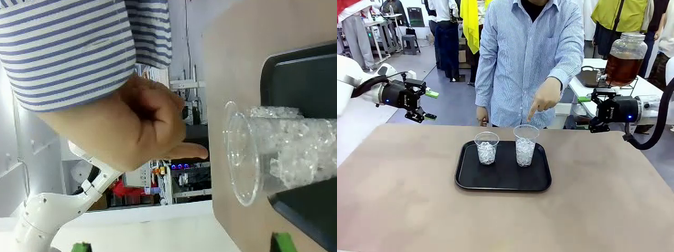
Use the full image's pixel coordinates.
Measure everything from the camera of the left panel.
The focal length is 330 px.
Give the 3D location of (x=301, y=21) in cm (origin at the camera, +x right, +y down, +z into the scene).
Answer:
(19.8, -15.6, 45.3)

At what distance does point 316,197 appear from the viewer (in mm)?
443

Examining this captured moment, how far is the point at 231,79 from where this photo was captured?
829mm

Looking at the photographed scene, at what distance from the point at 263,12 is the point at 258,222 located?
1.388 ft

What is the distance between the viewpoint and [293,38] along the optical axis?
488 millimetres

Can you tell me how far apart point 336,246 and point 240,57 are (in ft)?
1.59

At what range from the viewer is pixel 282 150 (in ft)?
0.95

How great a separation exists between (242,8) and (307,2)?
0.961ft

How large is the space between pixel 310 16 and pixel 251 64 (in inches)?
10.12

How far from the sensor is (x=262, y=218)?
2.112ft

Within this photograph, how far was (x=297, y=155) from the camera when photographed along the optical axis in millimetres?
290

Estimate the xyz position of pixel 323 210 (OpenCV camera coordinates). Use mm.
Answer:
(218, 115, 423)

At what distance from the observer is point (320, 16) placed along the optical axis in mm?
402

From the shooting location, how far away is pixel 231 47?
0.81 metres

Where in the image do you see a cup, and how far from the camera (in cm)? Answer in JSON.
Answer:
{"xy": [302, 152], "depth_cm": 29.0}
